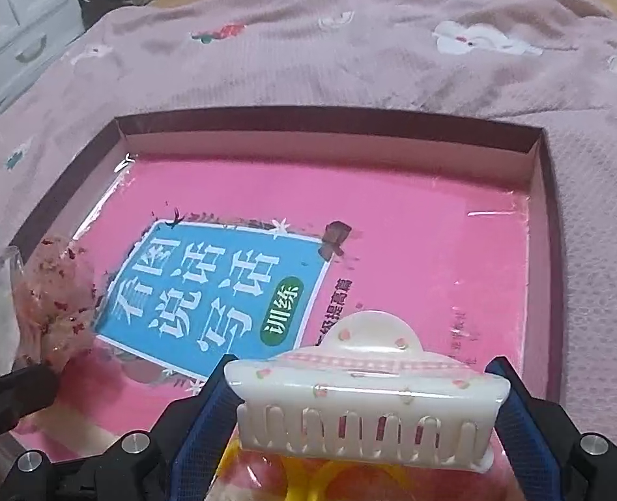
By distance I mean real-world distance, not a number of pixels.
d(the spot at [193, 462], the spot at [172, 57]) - 43 cm.
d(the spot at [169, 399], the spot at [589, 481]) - 16 cm.
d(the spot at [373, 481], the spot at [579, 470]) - 9 cm.
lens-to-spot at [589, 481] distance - 5 cm.
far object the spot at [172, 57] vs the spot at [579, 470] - The spot at [172, 57].
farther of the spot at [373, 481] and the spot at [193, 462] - The spot at [373, 481].
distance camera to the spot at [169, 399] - 17 cm.
